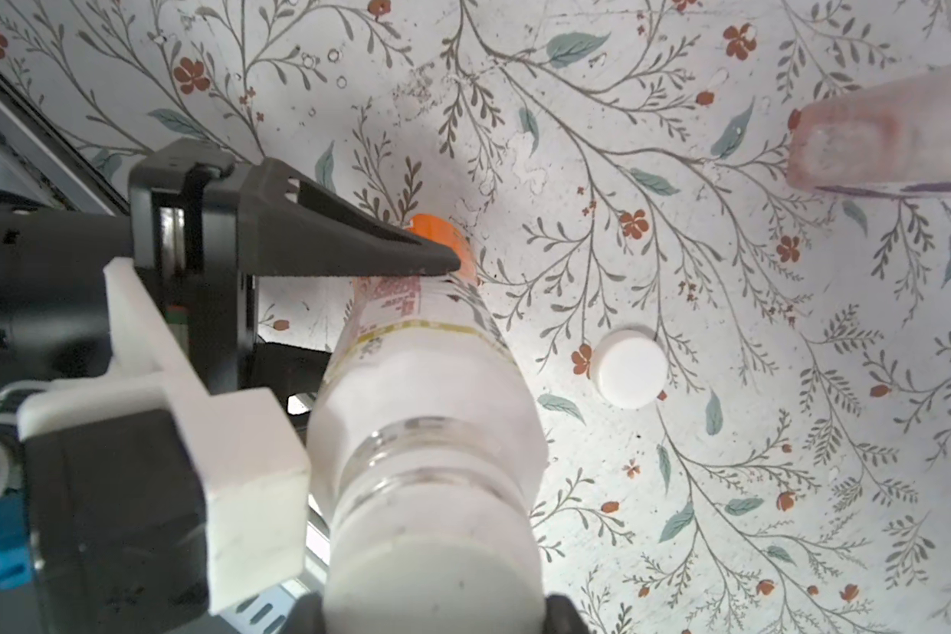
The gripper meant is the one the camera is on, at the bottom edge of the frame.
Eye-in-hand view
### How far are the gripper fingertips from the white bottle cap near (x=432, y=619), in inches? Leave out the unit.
0.6

